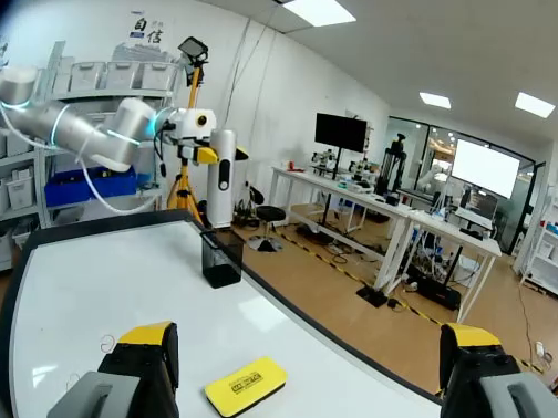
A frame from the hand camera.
Measured from the camera, the closer of the spot at pixel (164, 77) and the spot at pixel (197, 268) is the spot at pixel (197, 268).
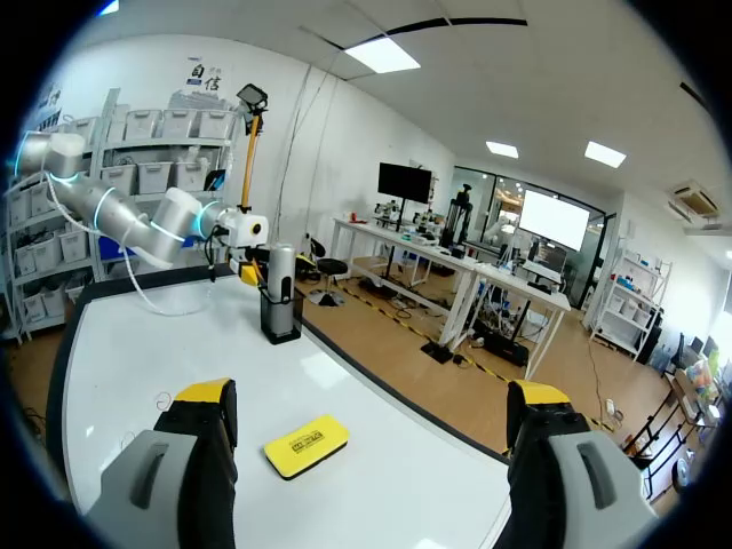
Measured from the camera, the closer of the spot at pixel (387, 256) and the spot at pixel (271, 427) is the spot at pixel (271, 427).
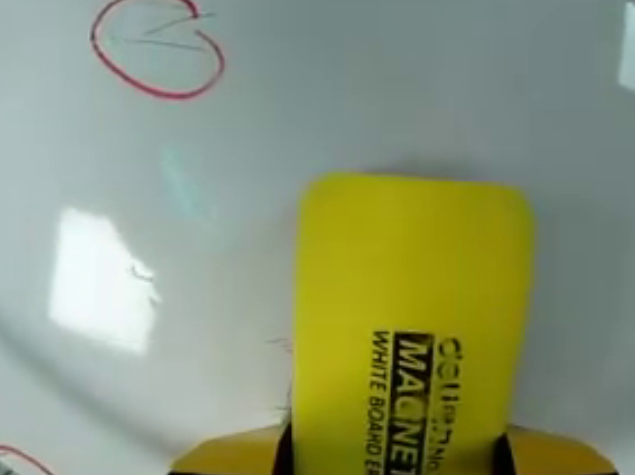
Measured from the camera, the closer of the spot at pixel (589, 106) and the spot at pixel (597, 469) is the spot at pixel (597, 469).
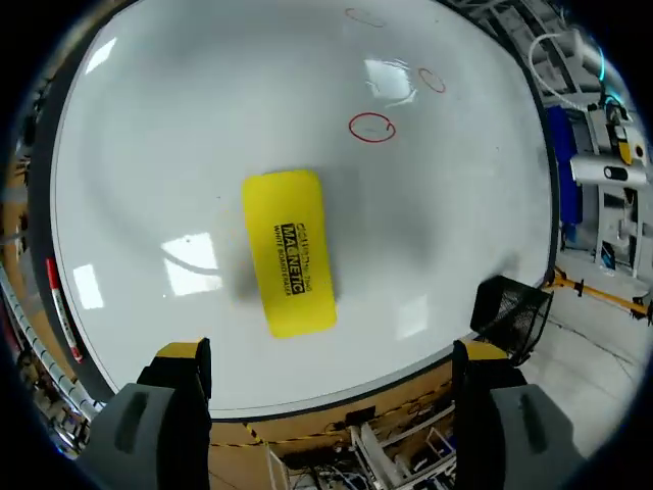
Measured from the camera, the closer of the spot at pixel (371, 348) and the spot at pixel (206, 224) is the spot at pixel (206, 224).
